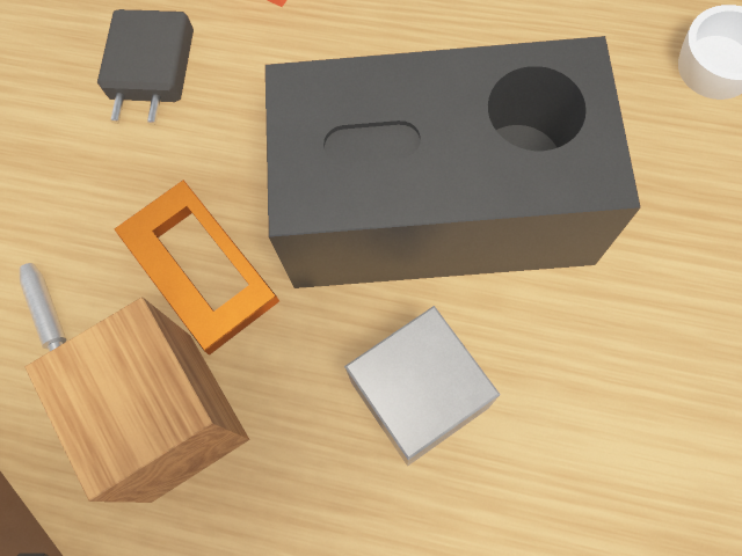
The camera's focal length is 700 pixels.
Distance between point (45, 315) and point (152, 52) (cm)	14.2 cm
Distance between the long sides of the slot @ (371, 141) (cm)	1.7 cm
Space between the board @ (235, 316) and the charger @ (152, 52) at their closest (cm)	3.6 cm
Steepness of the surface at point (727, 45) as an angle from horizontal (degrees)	1°
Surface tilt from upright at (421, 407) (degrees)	90°
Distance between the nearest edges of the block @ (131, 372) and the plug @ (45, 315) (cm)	0.5 cm
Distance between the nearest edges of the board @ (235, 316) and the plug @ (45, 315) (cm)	3.9 cm
